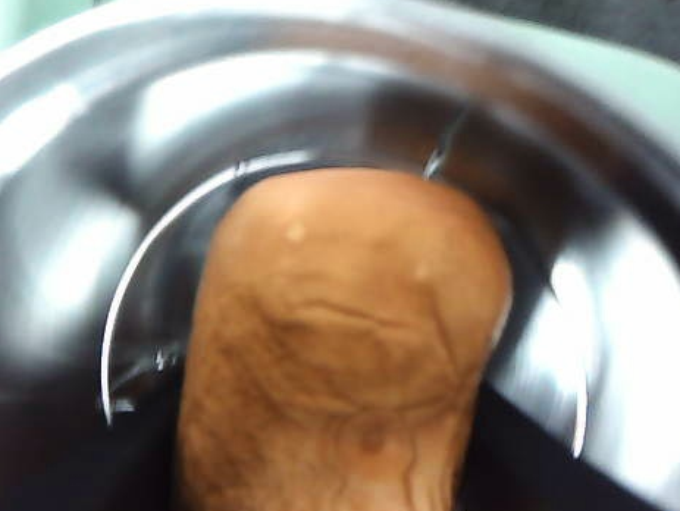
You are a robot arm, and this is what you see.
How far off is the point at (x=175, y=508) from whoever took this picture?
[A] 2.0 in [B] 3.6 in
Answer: B
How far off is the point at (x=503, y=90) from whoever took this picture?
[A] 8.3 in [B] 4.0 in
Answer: B
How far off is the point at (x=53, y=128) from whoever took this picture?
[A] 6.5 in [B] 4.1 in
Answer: B
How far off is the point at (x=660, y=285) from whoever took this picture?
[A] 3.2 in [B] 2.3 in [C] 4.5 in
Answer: C
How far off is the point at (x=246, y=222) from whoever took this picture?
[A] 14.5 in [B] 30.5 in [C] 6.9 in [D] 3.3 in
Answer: D
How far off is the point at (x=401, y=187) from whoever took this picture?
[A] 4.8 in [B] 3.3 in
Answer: B
